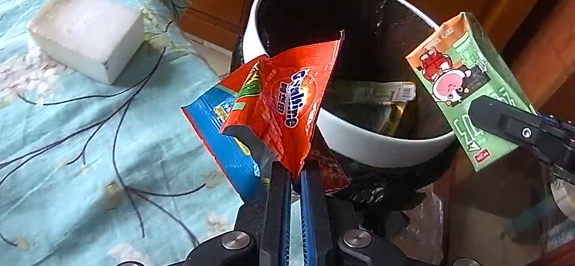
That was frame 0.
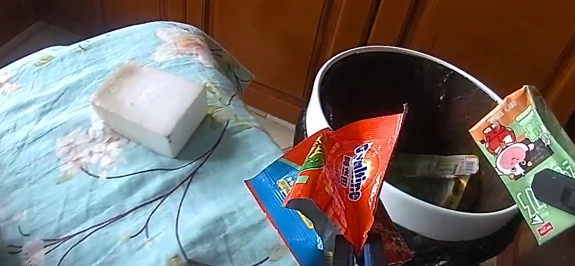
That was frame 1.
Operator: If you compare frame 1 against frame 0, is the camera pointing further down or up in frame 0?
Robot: Down
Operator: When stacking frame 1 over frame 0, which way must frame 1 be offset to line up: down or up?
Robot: Up
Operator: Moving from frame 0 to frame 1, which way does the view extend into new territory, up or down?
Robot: Up
